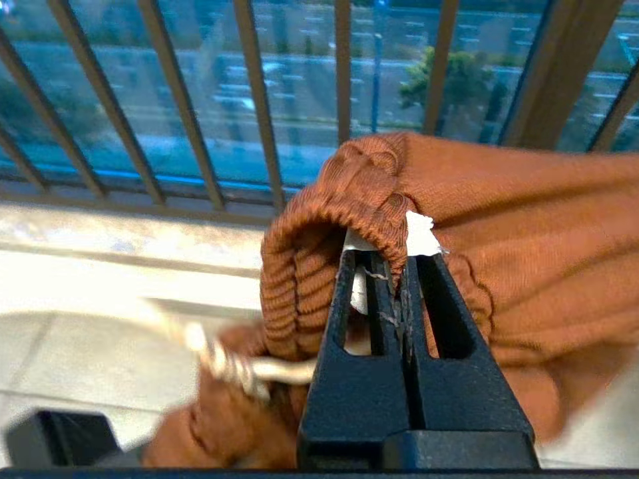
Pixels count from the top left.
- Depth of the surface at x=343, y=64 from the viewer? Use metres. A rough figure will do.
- ~0.59 m.
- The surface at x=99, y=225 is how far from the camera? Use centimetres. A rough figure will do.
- ~96 cm.
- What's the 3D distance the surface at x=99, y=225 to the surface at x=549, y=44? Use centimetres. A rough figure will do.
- ~90 cm.
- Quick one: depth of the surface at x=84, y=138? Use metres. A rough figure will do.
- ~0.88 m.
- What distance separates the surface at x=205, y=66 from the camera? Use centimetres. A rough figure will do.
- ~68 cm.
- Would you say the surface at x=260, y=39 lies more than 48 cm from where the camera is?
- Yep.
